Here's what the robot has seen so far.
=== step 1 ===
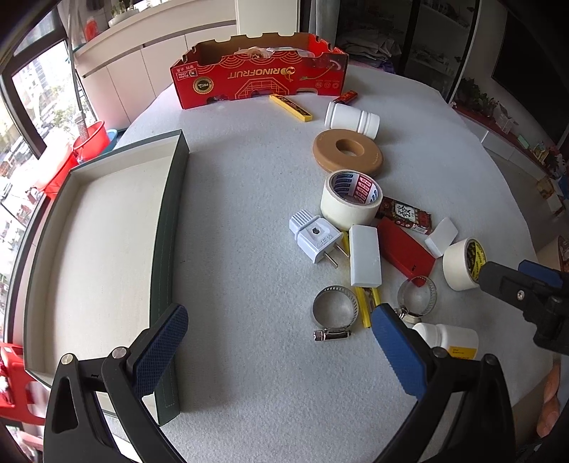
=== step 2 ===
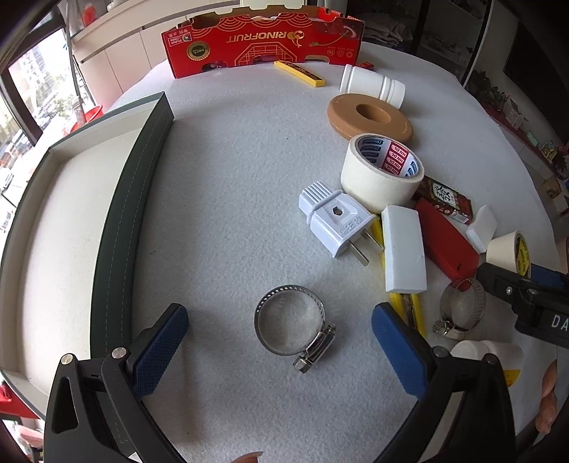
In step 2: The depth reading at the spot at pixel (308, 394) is ninety-two millimetres.
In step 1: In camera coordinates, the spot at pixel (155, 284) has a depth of one hundred thirty-seven millimetres.
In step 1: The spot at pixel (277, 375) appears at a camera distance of one hundred thirty-seven millimetres.
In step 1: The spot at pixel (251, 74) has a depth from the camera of two hundred sixty-nine millimetres.
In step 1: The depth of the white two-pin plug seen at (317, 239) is one hundred sixty-eight millimetres.
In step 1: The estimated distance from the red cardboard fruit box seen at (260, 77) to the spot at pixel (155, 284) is three hundred thirty-one millimetres.
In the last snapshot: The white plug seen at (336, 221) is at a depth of one hundred fourteen millimetres.
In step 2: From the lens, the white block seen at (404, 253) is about one hundred three millimetres away.
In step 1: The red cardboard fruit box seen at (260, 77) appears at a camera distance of two hundred seventy-five millimetres.
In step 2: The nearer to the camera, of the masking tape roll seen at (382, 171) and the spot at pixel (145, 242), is the masking tape roll seen at (382, 171).
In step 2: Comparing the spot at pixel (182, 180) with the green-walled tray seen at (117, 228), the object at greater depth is the spot at pixel (182, 180).
